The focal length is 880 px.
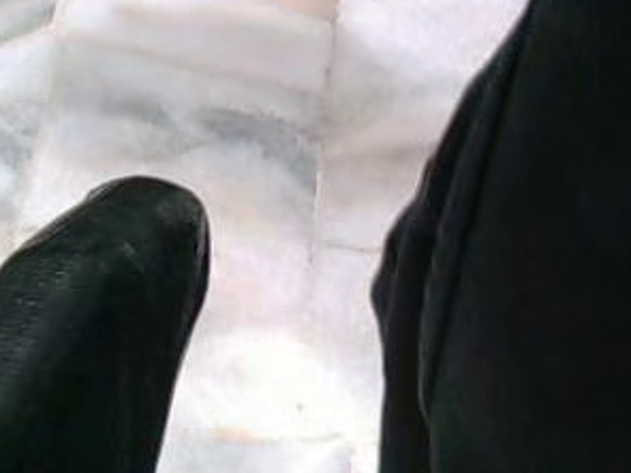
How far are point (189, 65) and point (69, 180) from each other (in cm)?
18.8

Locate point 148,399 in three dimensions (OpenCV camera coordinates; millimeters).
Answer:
(-15, 15, 84)

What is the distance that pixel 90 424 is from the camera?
0.232 feet

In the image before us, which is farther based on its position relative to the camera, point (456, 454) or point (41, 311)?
point (456, 454)

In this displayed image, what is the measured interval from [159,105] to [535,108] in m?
0.86

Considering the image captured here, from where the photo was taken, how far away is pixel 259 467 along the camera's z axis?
0.76 m

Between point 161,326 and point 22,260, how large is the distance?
16 mm

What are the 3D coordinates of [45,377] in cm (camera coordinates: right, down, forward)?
(-1.9, 1.0, 6.5)

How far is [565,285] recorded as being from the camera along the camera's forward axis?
0.11 metres

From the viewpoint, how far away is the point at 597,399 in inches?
4.37

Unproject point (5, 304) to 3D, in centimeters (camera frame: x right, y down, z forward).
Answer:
(-2.3, 0.5, 7.0)

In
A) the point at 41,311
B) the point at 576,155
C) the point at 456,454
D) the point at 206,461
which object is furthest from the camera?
the point at 206,461

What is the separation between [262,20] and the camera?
1.01 meters

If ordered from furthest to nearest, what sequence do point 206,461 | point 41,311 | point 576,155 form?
point 206,461 → point 576,155 → point 41,311

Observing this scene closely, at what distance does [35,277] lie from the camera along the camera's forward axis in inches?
2.85

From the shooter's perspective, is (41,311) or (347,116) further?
(347,116)

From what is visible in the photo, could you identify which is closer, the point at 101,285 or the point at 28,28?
the point at 101,285

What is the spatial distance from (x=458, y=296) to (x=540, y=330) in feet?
0.07

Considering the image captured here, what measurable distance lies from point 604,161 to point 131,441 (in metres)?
0.06

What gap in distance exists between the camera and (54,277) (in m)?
0.07

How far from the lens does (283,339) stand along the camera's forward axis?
32.23 inches

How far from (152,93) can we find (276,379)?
34.9 centimetres

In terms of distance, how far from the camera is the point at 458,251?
13.3cm
